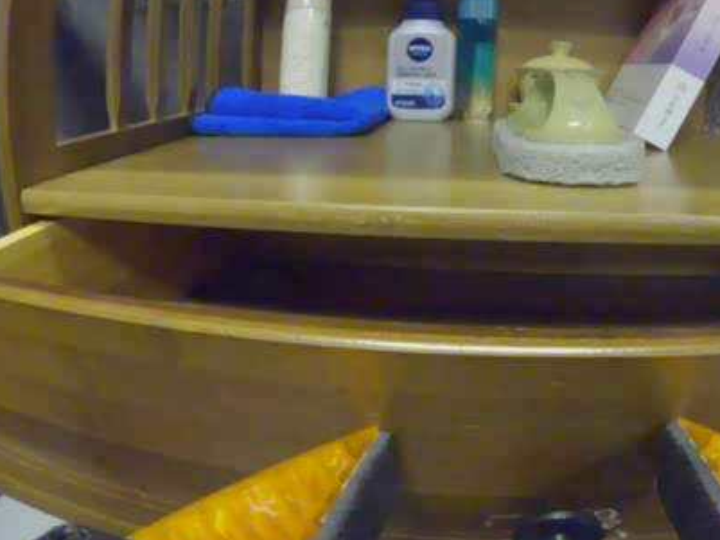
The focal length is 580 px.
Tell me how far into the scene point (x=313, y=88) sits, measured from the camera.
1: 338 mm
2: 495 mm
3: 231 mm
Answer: 2: 495 mm
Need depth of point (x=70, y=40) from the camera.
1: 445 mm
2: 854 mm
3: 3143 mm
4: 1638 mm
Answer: 2: 854 mm
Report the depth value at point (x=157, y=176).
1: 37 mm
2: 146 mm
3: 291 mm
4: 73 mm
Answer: 3: 291 mm
